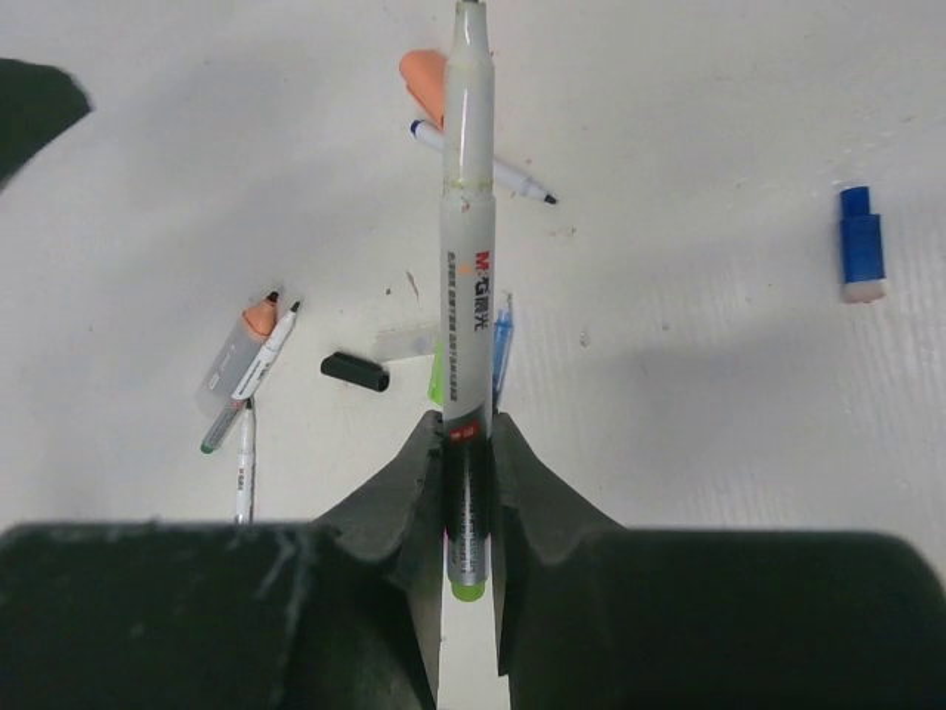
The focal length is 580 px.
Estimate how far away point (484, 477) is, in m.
0.125
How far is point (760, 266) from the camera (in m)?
0.223
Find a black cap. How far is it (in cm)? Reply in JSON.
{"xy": [340, 366], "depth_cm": 31.9}
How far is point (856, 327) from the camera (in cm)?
20.9
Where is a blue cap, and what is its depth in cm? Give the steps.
Pixel: (862, 247)
Edges: (856, 188), (864, 280)
Apparent span = sqrt((864 - 856)^2 + (280 - 188)^2) = 92 px
True span: about 3.2 cm
Distance from the camera = focal length * true span / apparent span = 580 * 3.2 / 92 = 20.2 cm
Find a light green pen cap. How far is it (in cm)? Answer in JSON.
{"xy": [467, 592], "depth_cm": 13.4}
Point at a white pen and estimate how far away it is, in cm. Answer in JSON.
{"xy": [424, 132], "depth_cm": 28.4}
